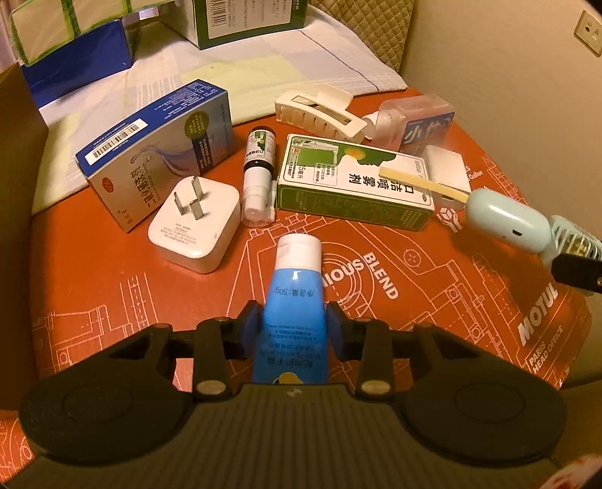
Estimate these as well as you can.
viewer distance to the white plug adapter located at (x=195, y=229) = 0.17 m
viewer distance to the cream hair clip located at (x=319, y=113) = 0.23 m
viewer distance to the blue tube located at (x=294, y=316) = 0.14 m
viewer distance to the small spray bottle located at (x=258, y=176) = 0.20 m
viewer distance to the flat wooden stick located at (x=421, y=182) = 0.19 m
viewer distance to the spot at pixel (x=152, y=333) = 0.08 m
